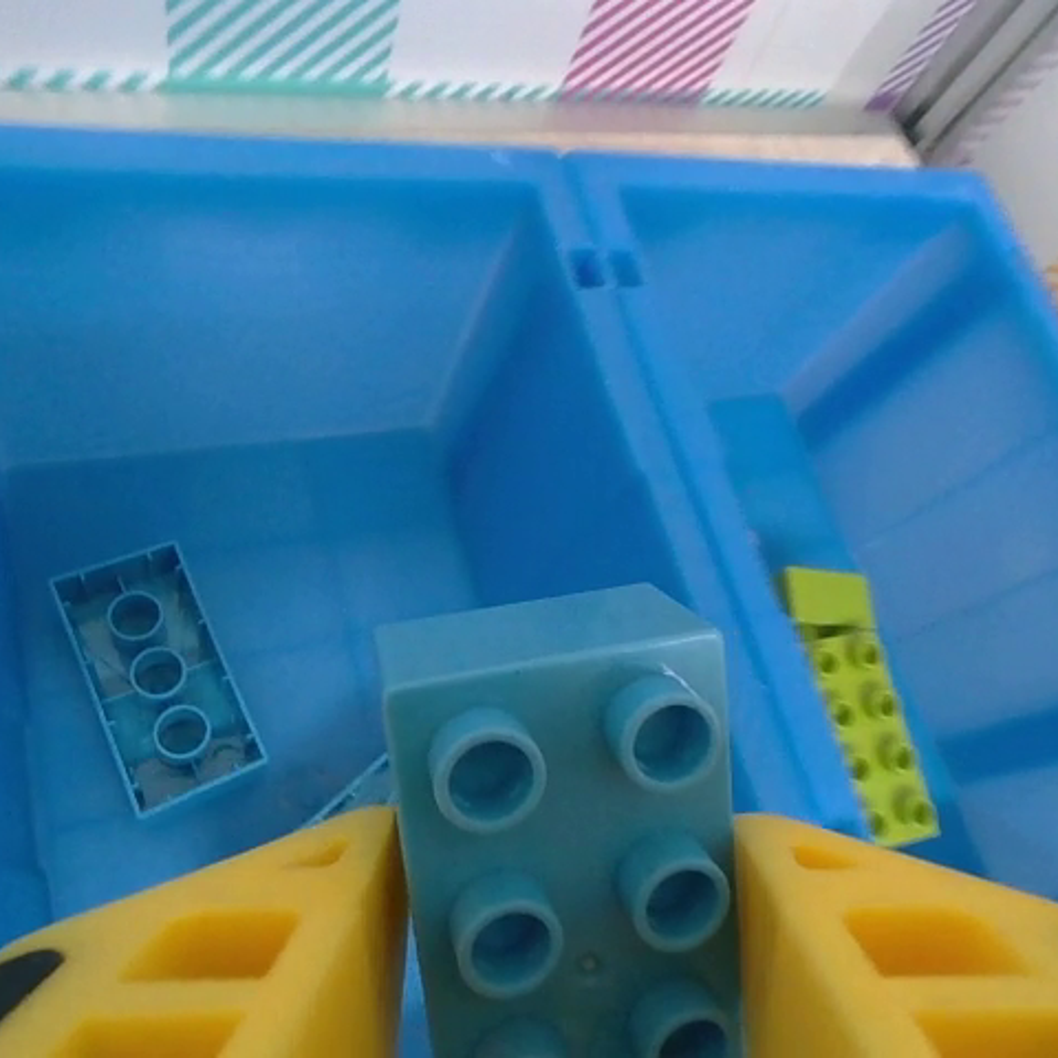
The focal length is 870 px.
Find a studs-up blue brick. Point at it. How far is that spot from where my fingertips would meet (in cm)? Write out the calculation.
Where the fingertips would meet: pixel (570, 859), depth: about 9.3 cm
Studs-up blue brick: pixel (554, 726), depth: about 7.9 cm
Ahead = object depth - fingertip depth = 7.9 - 9.3 = -1.4 cm
Right of the fingertips: about -0.2 cm
Down from the fingertips: about -1.8 cm
Total distance = sqrt(ahead^2 + right^2 + down^2) = sqrt((-1.4)^2 + (-0.2)^2 + (-1.8)^2) = 2.3 cm
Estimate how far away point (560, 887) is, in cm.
8.1
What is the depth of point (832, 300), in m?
0.299
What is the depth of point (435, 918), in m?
0.080
